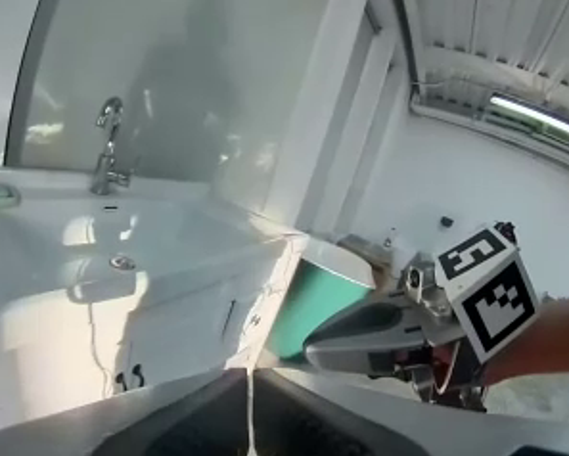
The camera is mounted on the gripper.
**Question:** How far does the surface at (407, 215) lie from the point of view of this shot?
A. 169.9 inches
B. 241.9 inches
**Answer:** A

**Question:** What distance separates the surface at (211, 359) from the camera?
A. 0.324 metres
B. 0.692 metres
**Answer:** B

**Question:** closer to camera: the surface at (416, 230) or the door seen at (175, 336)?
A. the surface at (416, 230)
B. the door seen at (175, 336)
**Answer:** B

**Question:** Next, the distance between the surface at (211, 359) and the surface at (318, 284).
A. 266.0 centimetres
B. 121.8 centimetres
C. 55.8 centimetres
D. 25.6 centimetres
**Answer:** C

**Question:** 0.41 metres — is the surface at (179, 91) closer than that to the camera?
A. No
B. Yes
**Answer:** A

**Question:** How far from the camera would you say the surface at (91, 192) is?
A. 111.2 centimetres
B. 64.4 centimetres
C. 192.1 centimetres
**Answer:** B

